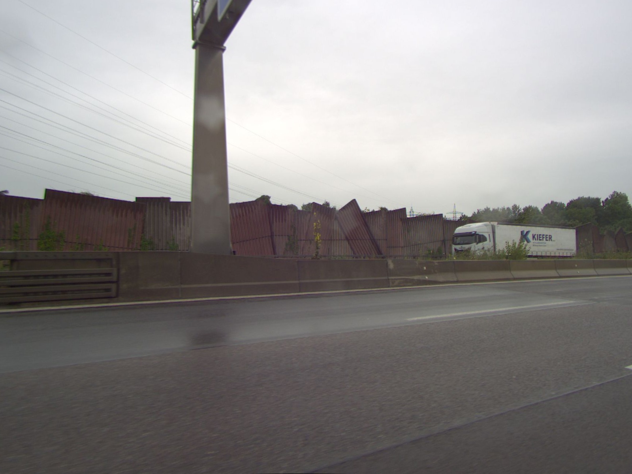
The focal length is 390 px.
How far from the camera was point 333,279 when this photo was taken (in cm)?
1240

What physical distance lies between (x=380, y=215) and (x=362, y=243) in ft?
12.9

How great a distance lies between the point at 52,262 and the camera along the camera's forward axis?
8.55 meters

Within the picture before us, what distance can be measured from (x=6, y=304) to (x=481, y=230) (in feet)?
115

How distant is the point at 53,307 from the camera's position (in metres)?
8.42

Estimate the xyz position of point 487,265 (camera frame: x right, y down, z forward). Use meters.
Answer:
(7.22, 1.16, 16.67)

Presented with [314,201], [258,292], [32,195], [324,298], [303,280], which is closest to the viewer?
[324,298]

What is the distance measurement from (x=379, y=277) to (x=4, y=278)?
1035 centimetres

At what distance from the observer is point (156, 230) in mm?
29765

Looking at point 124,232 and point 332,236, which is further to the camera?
point 332,236

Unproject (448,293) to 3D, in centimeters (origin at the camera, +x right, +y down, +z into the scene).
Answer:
(378, 155, 1124)

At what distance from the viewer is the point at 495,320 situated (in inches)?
296

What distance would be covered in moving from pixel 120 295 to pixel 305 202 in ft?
121

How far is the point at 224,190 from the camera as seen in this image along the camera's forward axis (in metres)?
11.9

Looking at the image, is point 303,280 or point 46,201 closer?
point 303,280

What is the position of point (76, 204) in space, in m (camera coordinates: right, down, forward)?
(-16.99, -2.20, 26.94)

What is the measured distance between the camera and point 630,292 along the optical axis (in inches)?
482

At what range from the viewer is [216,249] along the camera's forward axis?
11.9 m

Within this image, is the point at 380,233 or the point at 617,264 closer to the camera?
the point at 617,264

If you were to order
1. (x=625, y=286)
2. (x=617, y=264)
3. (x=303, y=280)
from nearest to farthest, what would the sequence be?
(x=303, y=280)
(x=625, y=286)
(x=617, y=264)

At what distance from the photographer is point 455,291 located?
11500 millimetres

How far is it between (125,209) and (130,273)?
2175 cm

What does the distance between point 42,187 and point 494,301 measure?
28646 millimetres
